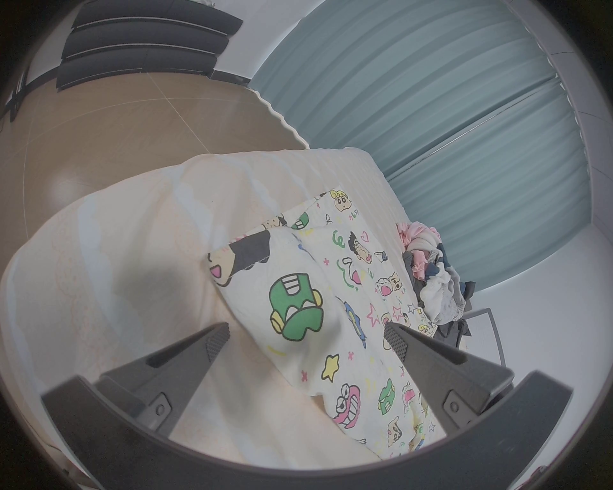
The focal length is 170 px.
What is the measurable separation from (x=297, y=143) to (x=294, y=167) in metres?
1.414

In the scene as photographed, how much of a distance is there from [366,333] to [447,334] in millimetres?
586

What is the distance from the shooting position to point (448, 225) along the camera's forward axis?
4.020 ft

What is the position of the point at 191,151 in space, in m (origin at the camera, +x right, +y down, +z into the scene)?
(-0.508, -0.415, 0.584)

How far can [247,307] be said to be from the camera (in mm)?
95

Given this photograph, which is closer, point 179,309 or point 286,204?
point 179,309

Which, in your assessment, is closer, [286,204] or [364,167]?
[286,204]

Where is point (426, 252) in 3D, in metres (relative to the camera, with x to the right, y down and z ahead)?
(0.399, 0.024, 0.475)

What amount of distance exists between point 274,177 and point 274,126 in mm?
1402

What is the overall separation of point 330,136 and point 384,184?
2.640 feet

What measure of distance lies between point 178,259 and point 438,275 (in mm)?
581

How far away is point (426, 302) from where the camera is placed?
0.408 metres

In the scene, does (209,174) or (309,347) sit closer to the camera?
(309,347)

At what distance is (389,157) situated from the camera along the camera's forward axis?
119.6cm

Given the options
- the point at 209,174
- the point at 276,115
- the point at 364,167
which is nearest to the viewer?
the point at 209,174

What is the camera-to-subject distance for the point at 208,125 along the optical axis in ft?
2.336

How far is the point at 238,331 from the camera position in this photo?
8.8 centimetres

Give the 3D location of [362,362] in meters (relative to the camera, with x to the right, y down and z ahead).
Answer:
(0.053, 0.111, 0.131)

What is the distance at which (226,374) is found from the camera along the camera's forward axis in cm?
6.9

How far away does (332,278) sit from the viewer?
0.174 metres

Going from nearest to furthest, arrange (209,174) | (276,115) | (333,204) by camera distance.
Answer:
(209,174)
(333,204)
(276,115)

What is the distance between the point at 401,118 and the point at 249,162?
145.3 centimetres

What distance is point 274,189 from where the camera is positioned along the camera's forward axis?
0.183m
